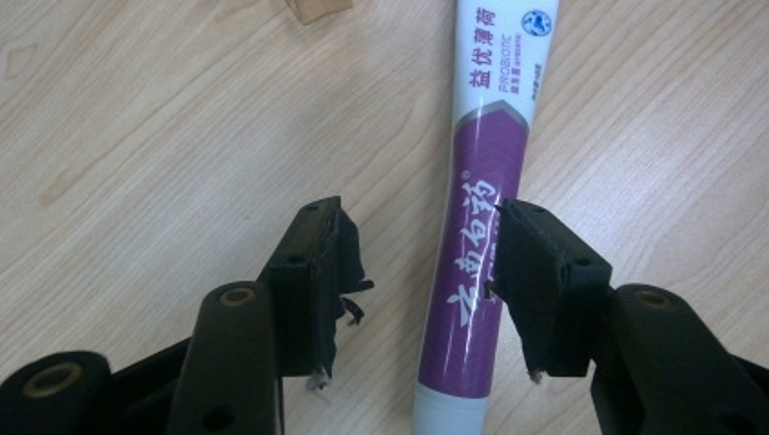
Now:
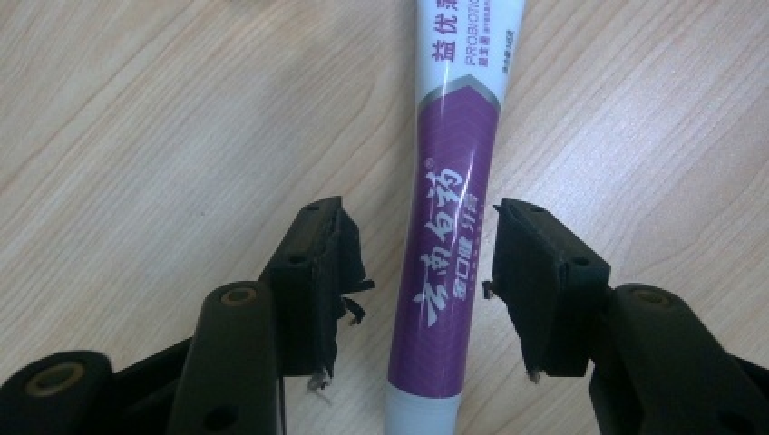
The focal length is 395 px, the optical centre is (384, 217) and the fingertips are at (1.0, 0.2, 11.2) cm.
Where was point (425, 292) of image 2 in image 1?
[459, 294]
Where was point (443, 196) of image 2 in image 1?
[477, 205]
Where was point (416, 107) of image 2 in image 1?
[452, 127]
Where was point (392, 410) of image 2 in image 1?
[421, 409]
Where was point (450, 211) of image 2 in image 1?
[483, 218]
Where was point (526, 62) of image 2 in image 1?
[551, 94]
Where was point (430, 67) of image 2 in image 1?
[467, 93]
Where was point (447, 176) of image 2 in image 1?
[481, 187]
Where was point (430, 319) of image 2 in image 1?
[463, 320]
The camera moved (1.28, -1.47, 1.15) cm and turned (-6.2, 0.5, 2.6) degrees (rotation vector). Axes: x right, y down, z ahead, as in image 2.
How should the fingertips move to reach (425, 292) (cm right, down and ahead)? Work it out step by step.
In image 1: (459, 294)
Lens distortion: small
With the camera's turn undone = (459, 294) rotated by (6.2, -0.5, -2.6) degrees = (457, 247)
Parallax in y = 247 - 292 = -45 px
Pixels from centre = 247 - 217 = 30 px
Depth = (focal length * move down - pixels from centre * move ahead) / parallax = (395 * (-1.47) - 30 * 1.15) / (-45) = (-580.65 - 34.5) / (-45) = -615.15 / (-45) = 13.7 cm
Right of the camera = (x - centre x) * depth / focal length = (425 - 384) * 13.7 / 395 = 1.4 cm
Down from the camera = (y - centre y) * depth / focal length = (292 - 217) * 13.7 / 395 = 2.6 cm
Offset = (right, down, depth) - fingertips = (1.4, 2.6, 13.7) - (1.0, 0.2, 11.2) = (0.4, 2.4, 2.5) cm
If I closed now, would that point be between the fingertips? no
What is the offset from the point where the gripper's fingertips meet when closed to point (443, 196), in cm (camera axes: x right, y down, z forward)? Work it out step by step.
In image 1: (477, 205)
Lens distortion: small
With the camera's turn undone = (477, 205) rotated by (6.2, -0.5, -2.6) degrees = (473, 158)
Parallax in y = 158 - 196 = -38 px
Pixels from centre = 158 - 217 = -59 px
Depth = (focal length * move down - pixels from centre * move ahead) / parallax = (395 * (-1.47) - (-59) * 1.15) / (-38) = (-580.65 - (-67.85)) / (-38) = -512.8 / (-38) = 13.5 cm
Right of the camera = (x - centre x) * depth / focal length = (443 - 384) * 13.5 / 395 = 2.0 cm
Down from the camera = (y - centre y) * depth / focal length = (196 - 217) * 13.5 / 395 = -0.7 cm
Offset = (right, down, depth) - fingertips = (2.0, -0.7, 13.5) - (1.0, 0.2, 11.2) = (1.0, -0.9, 2.3) cm
If I closed now, would that point be between the fingertips? no
